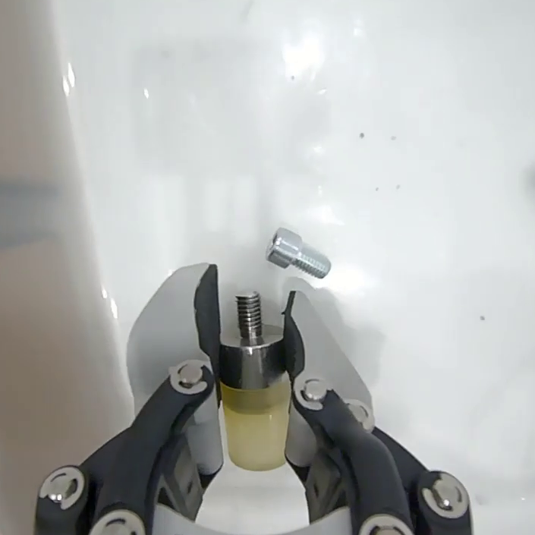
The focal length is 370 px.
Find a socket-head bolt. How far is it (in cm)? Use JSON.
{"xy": [297, 253], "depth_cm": 12.8}
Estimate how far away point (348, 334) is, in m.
0.135
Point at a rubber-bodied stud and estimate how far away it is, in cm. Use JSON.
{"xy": [248, 388], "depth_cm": 11.6}
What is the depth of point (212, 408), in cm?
9.2
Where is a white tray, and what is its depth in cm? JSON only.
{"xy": [458, 46], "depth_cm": 10.8}
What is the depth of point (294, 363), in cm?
10.6
